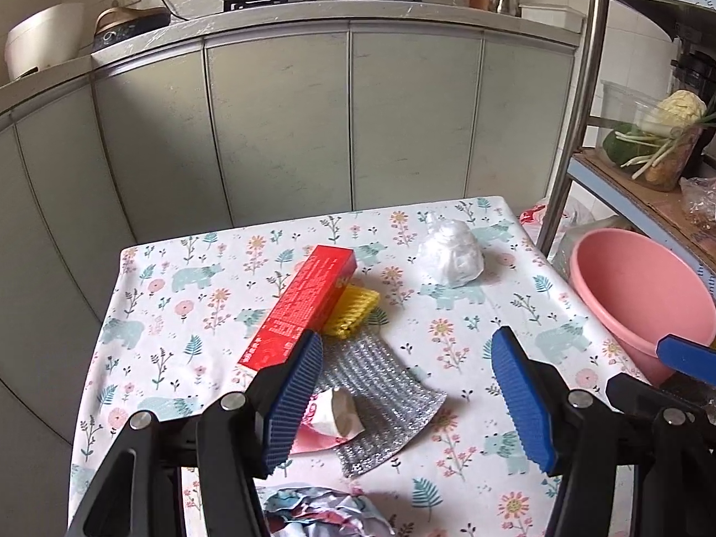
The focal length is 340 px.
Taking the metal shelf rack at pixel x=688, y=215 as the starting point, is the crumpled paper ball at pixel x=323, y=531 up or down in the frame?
Down.
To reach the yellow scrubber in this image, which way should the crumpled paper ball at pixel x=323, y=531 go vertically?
Up.
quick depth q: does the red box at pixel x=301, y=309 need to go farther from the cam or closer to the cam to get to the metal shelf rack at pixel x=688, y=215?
Farther.
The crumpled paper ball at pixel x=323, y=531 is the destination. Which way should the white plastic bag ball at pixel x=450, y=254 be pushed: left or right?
Left.
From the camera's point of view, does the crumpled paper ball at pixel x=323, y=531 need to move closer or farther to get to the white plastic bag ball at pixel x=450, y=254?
Farther.
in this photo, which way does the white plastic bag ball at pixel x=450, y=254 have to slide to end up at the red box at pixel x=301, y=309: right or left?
Left.
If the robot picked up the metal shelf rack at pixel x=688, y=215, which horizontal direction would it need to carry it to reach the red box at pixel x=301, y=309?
Left.
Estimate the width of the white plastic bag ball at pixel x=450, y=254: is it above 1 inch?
Yes.
